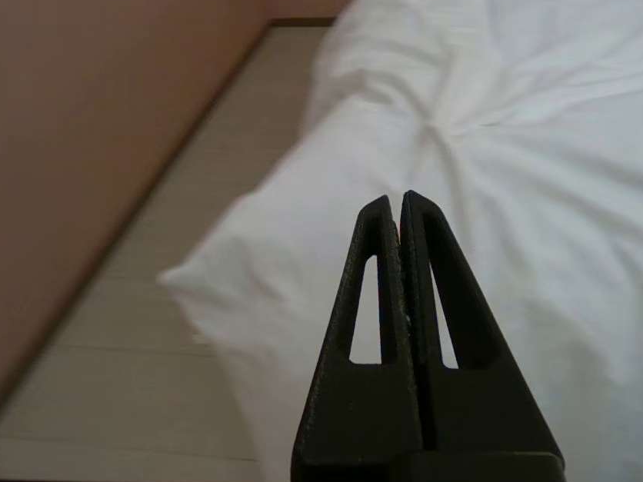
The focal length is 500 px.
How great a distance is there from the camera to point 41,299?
110.8cm

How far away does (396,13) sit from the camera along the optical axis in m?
0.64

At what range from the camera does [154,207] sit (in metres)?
1.46

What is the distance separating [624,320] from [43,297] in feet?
3.67

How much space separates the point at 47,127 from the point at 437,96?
3.092 ft

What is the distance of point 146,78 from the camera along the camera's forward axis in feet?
4.70

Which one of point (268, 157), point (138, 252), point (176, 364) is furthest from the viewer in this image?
point (268, 157)

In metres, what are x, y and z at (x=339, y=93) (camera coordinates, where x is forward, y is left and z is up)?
(0.591, -0.022, 0.175)

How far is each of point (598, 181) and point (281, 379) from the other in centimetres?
30.4

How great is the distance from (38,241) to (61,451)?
43.2 centimetres

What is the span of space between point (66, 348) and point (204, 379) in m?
0.33

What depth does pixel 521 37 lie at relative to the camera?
0.52 metres

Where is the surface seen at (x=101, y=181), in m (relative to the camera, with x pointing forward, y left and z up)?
(1.277, 0.541, 0.150)

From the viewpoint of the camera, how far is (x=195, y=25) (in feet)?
5.57

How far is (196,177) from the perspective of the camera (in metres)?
1.54

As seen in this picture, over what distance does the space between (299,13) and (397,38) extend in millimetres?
2101

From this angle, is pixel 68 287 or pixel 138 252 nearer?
pixel 68 287

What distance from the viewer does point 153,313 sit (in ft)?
3.74

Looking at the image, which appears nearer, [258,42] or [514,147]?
[514,147]

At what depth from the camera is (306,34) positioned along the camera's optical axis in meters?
2.39

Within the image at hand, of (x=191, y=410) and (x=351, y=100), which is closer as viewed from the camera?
(x=351, y=100)

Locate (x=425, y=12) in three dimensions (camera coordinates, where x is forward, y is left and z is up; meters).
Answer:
(0.600, -0.127, 0.278)

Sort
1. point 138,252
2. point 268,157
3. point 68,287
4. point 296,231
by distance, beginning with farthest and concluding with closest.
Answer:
1. point 268,157
2. point 138,252
3. point 68,287
4. point 296,231
